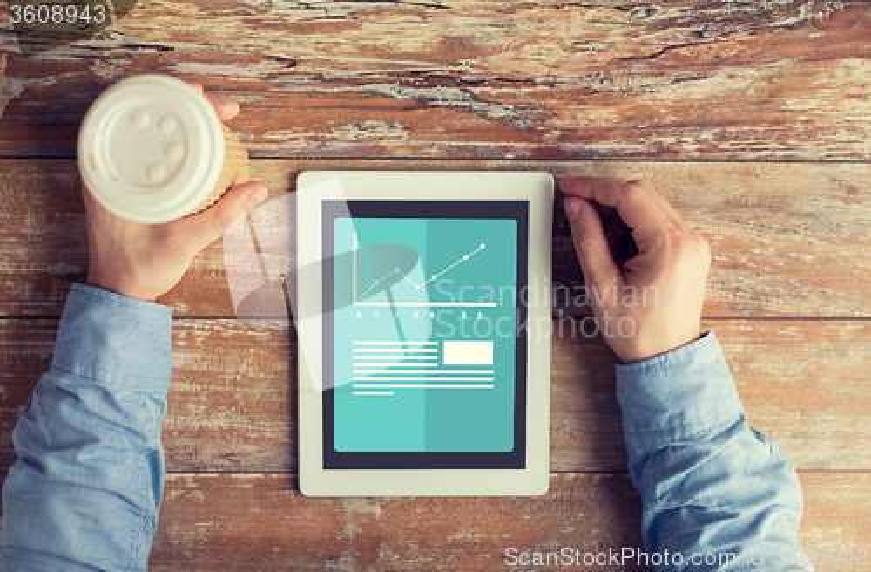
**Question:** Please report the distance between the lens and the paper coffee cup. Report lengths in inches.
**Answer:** ~14.1 in

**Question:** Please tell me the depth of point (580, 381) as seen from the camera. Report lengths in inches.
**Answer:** ~19.5 in

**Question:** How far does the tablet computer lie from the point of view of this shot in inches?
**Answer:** ~19.0 in

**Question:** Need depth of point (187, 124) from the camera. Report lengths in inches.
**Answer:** ~14.2 in

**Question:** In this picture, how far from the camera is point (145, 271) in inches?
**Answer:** ~17.4 in

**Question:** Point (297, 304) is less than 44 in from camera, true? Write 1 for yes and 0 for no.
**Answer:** 1

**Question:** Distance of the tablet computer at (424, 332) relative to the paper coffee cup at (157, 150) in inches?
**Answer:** ~8.9 in

